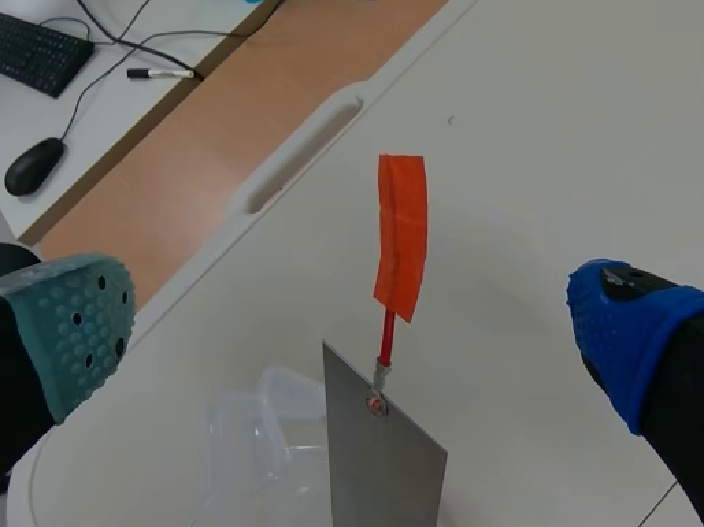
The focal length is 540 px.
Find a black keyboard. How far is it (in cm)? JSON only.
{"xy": [28, 51], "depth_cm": 96.5}
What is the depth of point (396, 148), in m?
0.325
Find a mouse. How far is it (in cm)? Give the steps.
Pixel: (33, 164)
Edge pixels: (9, 192), (61, 140)
Span in the image = √((61 - 9)² + (192 - 140)²) = 74 px
True span ≈ 10.8 cm
Distance from the camera = focal length · true span / span in the image = 540 · 10.8 / 74 = 78.8 cm
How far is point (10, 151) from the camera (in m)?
0.867
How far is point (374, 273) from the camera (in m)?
0.296
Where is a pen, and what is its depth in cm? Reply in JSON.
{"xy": [163, 73], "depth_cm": 80.8}
